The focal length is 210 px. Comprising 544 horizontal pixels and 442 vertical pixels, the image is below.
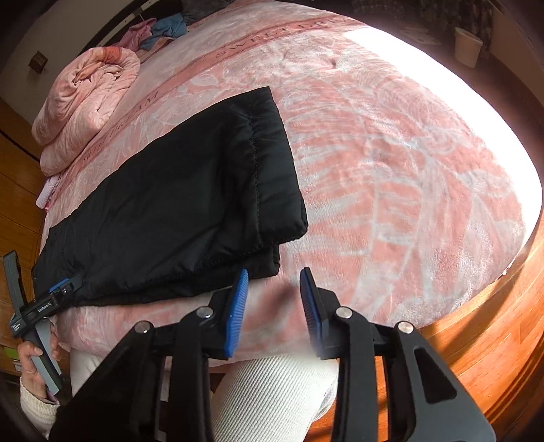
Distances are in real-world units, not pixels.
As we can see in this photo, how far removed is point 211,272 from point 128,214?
131 millimetres

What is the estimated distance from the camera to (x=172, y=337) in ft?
0.22

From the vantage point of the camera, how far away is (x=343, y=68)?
0.22m

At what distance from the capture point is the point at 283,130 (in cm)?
16.0

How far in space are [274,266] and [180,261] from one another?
71 mm

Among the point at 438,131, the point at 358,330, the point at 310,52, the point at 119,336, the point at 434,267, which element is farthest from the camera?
the point at 310,52

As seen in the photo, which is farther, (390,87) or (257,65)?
(257,65)

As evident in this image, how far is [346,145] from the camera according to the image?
16.4 centimetres

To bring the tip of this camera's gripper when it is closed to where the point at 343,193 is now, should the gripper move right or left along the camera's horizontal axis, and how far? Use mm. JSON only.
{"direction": "right", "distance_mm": 51}

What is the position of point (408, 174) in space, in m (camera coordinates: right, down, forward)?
(0.105, -0.038, 0.134)

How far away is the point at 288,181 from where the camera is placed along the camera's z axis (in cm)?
13.8

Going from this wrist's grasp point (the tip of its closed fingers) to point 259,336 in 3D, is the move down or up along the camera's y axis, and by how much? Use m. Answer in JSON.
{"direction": "down", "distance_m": 0.042}

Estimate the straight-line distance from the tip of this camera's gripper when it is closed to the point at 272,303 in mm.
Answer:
18

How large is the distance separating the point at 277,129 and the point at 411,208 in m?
0.12

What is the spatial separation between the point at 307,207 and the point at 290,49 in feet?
1.06

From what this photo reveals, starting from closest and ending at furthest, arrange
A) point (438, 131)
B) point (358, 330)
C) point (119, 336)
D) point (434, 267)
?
point (358, 330) → point (434, 267) → point (438, 131) → point (119, 336)

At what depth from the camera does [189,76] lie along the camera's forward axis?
0.36 metres

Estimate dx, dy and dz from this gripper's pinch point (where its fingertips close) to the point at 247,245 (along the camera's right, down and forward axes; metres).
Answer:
(-0.017, -0.023, 0.003)

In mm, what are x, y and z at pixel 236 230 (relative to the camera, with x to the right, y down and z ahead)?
(-25, 5, 138)

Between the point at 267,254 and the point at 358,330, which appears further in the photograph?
the point at 267,254

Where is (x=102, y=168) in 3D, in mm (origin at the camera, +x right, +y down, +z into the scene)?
(-406, -130, 361)

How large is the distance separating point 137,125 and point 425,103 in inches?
20.18

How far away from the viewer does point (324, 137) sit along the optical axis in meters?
0.17

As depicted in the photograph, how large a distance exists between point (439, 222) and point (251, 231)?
132mm

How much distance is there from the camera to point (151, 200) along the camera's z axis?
183mm

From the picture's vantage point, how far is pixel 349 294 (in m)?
0.12
